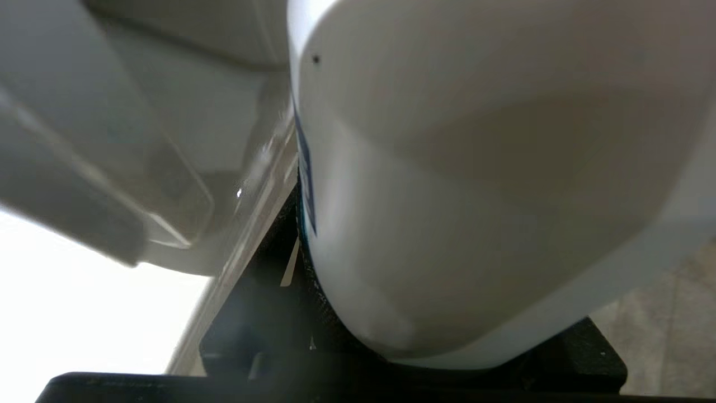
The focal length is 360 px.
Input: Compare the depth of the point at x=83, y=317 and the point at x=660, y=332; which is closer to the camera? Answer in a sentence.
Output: Checking the point at x=83, y=317 against the point at x=660, y=332, the one with less depth is the point at x=83, y=317.
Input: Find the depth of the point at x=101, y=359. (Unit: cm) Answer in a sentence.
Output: The image puts the point at x=101, y=359 at a depth of 13.2 centimetres.
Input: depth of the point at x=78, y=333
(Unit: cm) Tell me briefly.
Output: The point at x=78, y=333 sits 13.2 centimetres from the camera.
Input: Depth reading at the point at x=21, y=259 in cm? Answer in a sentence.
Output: Measured from the camera, the point at x=21, y=259 is 13.6 centimetres away.
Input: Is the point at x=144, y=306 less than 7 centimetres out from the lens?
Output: No.
